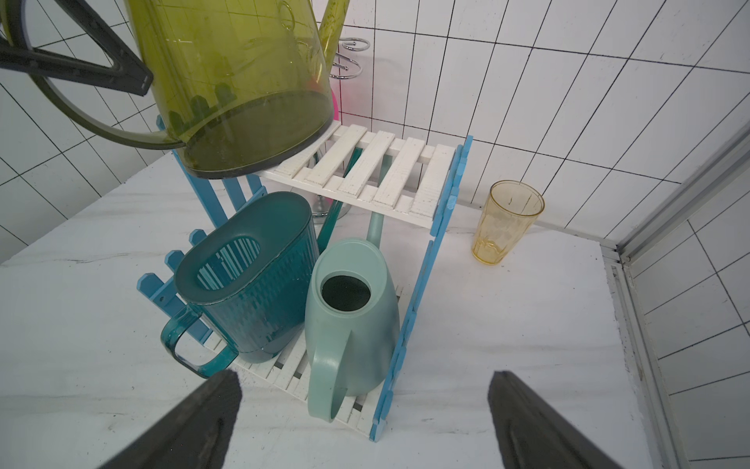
Please work out how wide the yellowish tumbler seen at (514, 220) is. In inches, please.
Answer:
3.1 inches.
What's the camera's distance to the yellowish tumbler seen at (514, 220), in inches?
Answer:
16.6 inches.
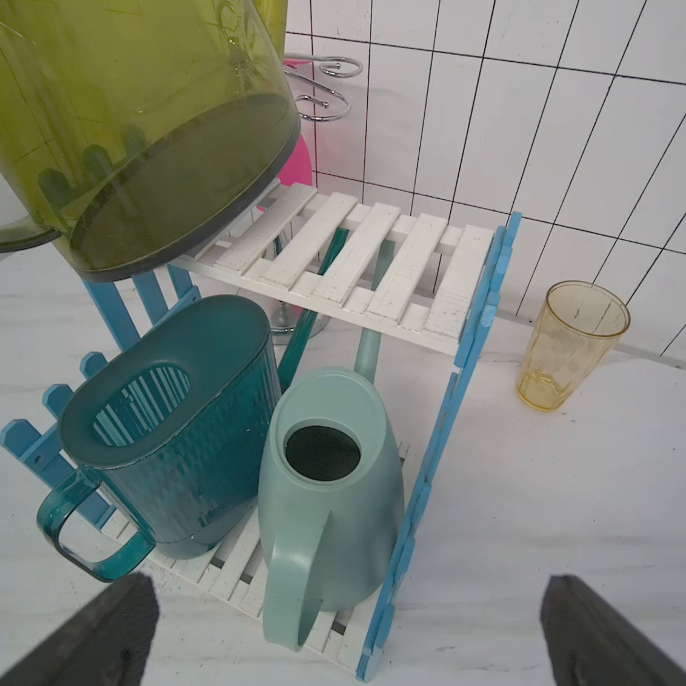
What's the camera's distance to the yellowish tumbler seen at (585, 309), in inches?
Answer:
18.3 inches.
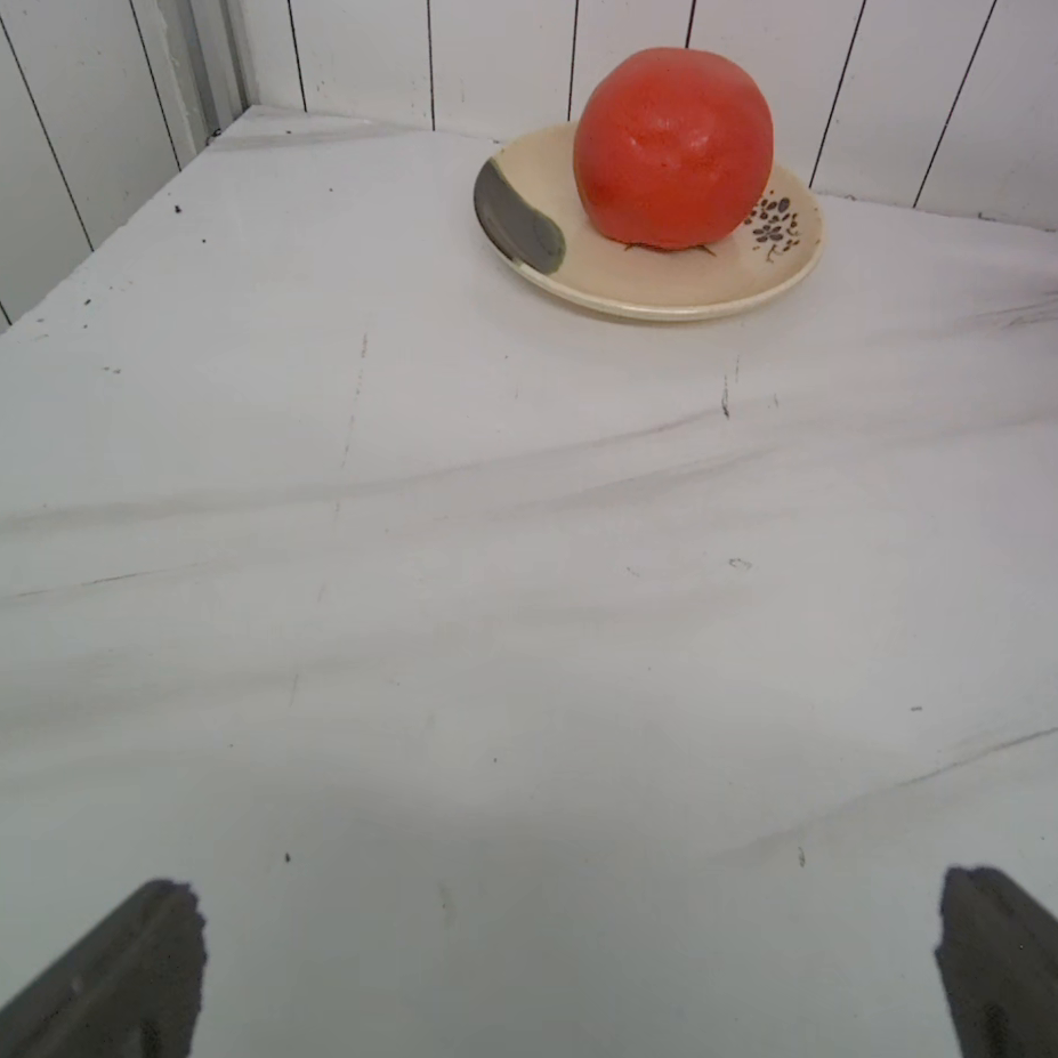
What's the camera's distance to the red fruit seen at (677, 120), in inches?
Answer:
12.0 inches.
